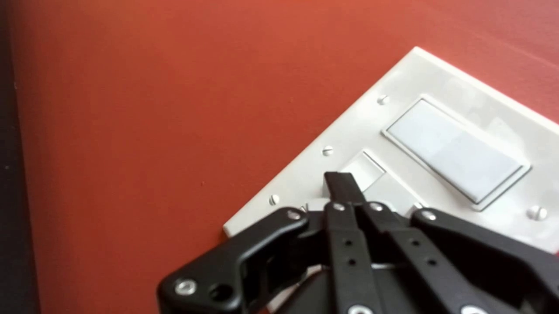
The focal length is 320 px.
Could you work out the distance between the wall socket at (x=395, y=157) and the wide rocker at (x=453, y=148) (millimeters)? 28 millimeters
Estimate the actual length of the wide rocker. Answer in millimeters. 64 millimeters
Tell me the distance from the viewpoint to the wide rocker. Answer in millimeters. 163 millimeters
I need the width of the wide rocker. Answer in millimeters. 32 millimeters
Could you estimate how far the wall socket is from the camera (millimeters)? 175 millimeters
